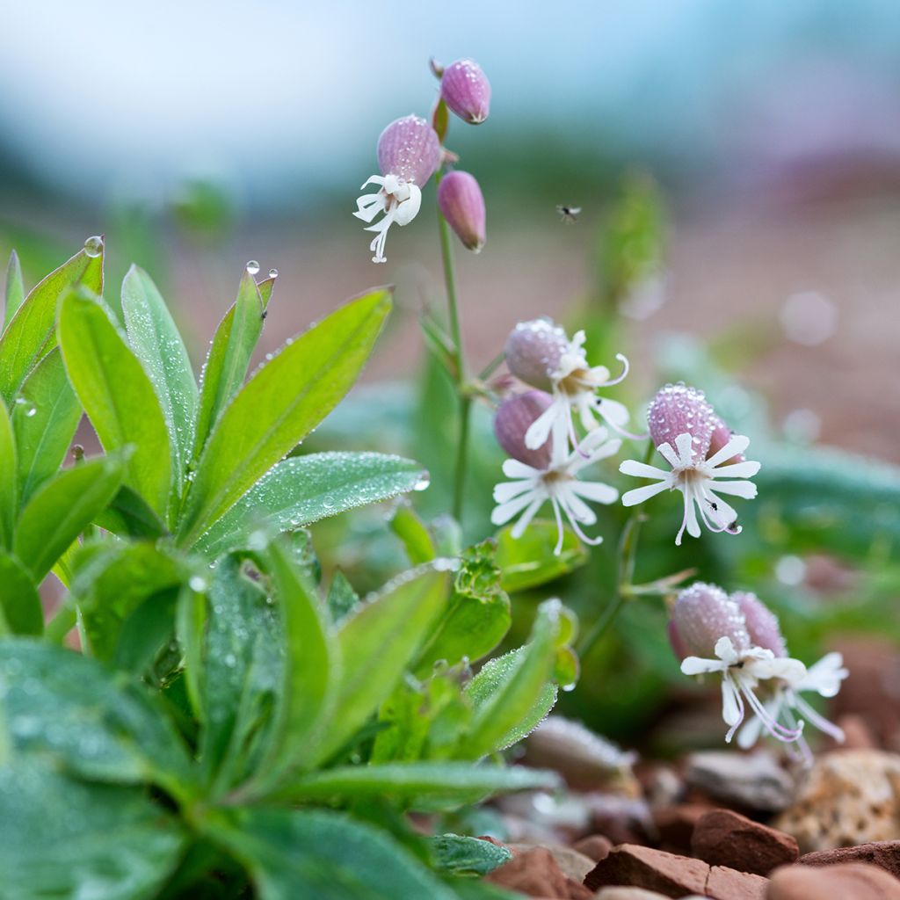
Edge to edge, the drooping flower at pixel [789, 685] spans 1.7 cm.
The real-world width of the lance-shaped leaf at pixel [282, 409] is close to 1.0 cm.
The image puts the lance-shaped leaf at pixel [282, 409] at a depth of 19.6 cm.
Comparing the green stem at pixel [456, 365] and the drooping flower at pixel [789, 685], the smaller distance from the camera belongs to the drooping flower.
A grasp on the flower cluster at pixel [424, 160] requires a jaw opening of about 1.5 cm.
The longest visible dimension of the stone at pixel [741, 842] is 1.4 cm.
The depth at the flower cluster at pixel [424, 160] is 21.8 cm.
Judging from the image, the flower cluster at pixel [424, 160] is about 2.9 cm long.
